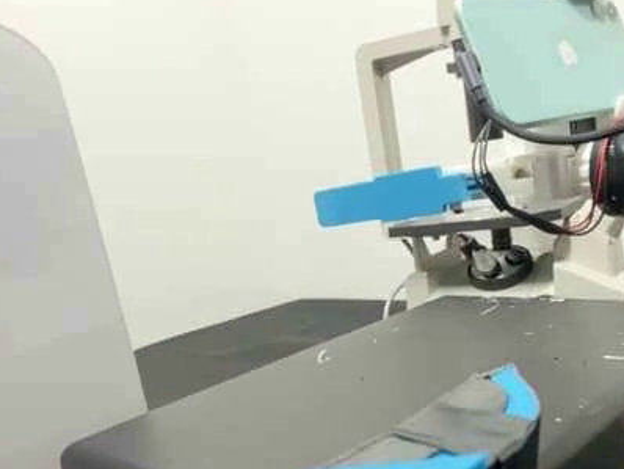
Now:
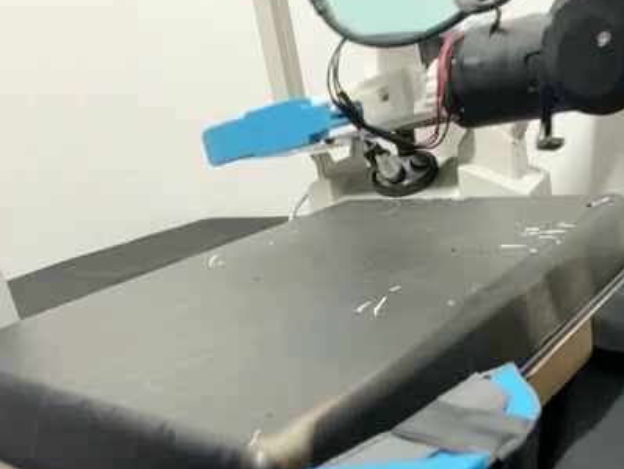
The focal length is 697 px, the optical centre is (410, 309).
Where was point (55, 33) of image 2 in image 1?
[181, 132]
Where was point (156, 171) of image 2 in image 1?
[260, 255]
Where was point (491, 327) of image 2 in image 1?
[598, 445]
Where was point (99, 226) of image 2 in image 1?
[206, 305]
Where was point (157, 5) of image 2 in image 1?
[272, 106]
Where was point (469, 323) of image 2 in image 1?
[577, 442]
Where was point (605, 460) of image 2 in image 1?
out of view
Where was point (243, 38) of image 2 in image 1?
[348, 135]
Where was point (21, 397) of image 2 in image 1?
out of view
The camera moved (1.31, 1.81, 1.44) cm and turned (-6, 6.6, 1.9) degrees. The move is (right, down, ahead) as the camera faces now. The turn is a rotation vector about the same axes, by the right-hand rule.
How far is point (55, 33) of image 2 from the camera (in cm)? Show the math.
Same point in image 1: (181, 132)
Lens distortion: too large to triangulate
Depth ≈ 108.1 cm
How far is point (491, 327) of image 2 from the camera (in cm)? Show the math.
Same point in image 1: (598, 445)
Lens distortion: small
Corrected for the turn = (598, 445) rotated by (6, -6.6, -1.9) degrees = (515, 363)
Disparity in y = 363 - 327 = 36 px
Pixels from centre = 363 - 309 = 54 px
Depth = (focal length · move down - pixels from centre · move ahead) / disparity = (697 · 1.81 - 54 · 1.44) / 36 = (1261.57 - 77.76) / 36 = 1183.81 / 36 = 32.9 cm
